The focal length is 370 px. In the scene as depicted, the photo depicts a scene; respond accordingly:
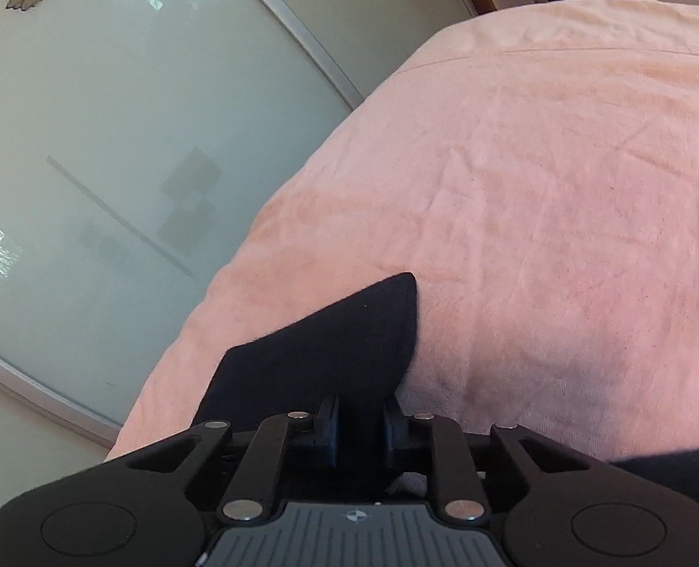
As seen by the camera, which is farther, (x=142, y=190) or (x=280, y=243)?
(x=142, y=190)

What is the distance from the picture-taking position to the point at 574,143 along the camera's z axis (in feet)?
0.597

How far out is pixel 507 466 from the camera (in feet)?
0.228

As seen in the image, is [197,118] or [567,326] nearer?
[567,326]

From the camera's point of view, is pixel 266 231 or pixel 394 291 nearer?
pixel 394 291

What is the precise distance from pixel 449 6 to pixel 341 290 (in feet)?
3.800

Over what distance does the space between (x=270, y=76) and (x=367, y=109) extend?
33.9 cm

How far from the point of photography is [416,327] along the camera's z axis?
0.566 ft

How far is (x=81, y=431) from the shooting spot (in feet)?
1.586

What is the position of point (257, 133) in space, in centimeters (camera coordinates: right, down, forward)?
(-15.9, -26.1, 60.8)

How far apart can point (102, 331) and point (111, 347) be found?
0.030 m

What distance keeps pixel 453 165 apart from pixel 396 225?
5.7 cm

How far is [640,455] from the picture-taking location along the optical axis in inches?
3.43

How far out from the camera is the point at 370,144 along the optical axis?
31.4cm

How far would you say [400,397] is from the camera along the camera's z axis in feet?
0.520

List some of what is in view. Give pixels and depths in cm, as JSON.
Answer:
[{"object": "bed cover", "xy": [562, 200], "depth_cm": 16.6}]

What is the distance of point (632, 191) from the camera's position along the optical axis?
0.143 metres

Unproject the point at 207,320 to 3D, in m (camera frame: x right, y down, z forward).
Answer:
(-0.122, 0.030, 0.308)
